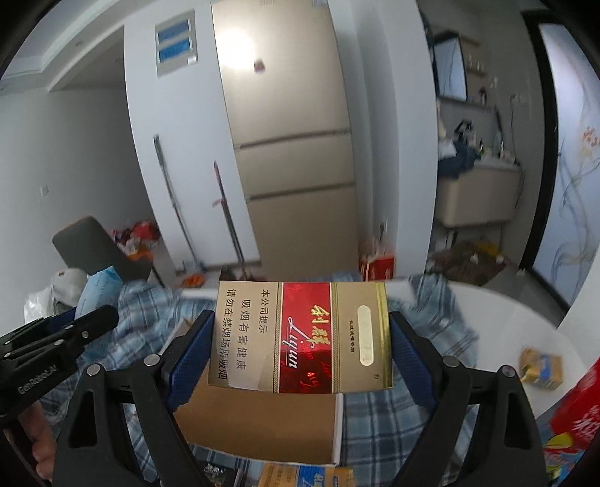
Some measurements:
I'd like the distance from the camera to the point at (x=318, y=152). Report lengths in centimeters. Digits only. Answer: 93.9
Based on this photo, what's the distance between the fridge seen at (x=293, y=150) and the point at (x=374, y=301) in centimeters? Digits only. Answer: 94.5
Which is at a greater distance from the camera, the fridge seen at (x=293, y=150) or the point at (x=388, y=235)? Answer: point at (x=388, y=235)
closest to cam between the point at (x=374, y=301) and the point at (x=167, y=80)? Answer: point at (x=374, y=301)
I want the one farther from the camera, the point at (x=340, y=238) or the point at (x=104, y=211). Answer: point at (x=104, y=211)
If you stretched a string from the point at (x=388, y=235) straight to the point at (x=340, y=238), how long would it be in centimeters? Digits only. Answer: 43.4
